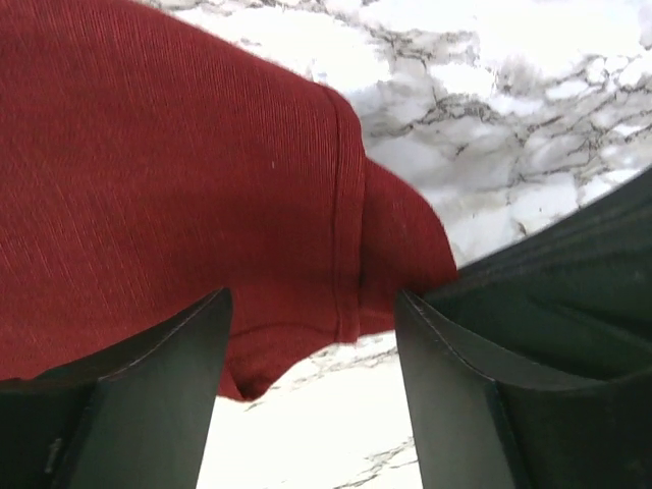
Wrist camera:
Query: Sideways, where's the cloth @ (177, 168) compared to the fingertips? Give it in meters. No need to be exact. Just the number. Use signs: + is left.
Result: 0.05
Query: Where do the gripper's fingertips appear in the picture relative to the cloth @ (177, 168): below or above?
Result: below
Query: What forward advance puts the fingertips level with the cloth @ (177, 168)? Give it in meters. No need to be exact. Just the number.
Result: 0.04
